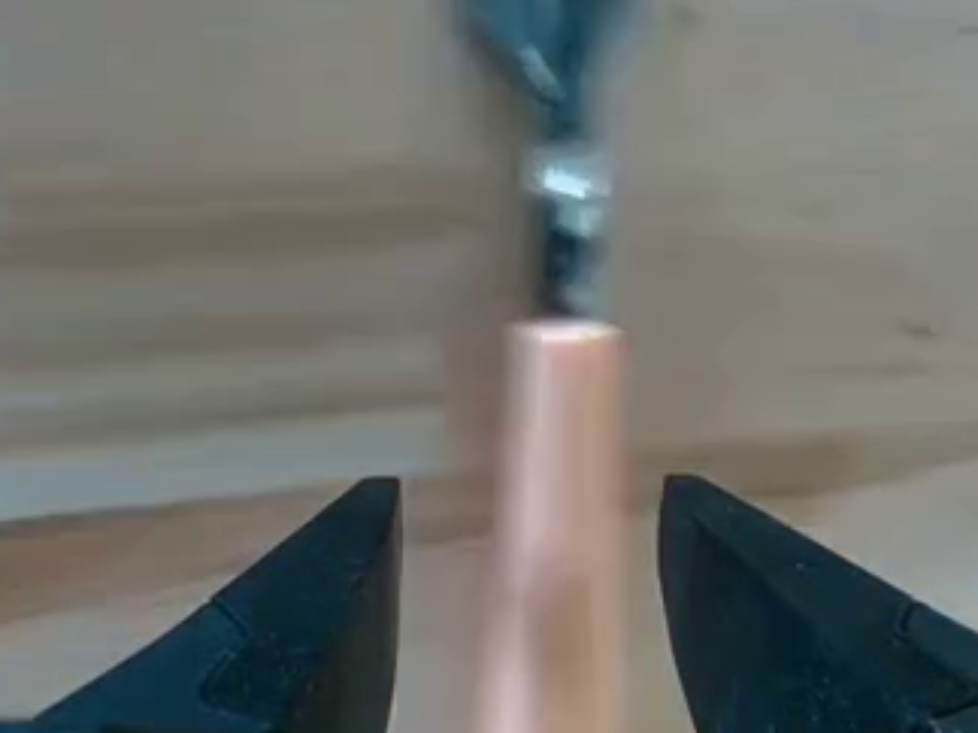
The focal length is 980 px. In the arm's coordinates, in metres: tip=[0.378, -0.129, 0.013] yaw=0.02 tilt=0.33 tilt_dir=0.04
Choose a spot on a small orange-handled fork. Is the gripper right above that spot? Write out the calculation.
Small orange-handled fork: pixel (543, 316)
Where the gripper would land: (468, 438)
Error right in the picture ≈ 0.009 m
Error up in the picture ≈ 0.016 m
Picture right, in the arm's axes = (cos(yaw), sin(yaw)) = (cos(0.02), sin(0.02)) = (1.000, 0.020)
Picture up, in the arm's axes = (-sin(yaw), cos(yaw)) = (-0.020, 1.000)
Move = error right · picture right + error up · picture up = 0.009 · (1.000, 0.020) + 0.016 · (-0.020, 1.000) = (0.009, 0.016) m
Goal = tip + move = (0.378, -0.129) + (0.009, 0.016) = (0.387, -0.113) m
Distance to move = √(0.009² + 0.016²) = 0.018 m
Lined up (within 0.02 m)? 0.018 < 0.02, so yes
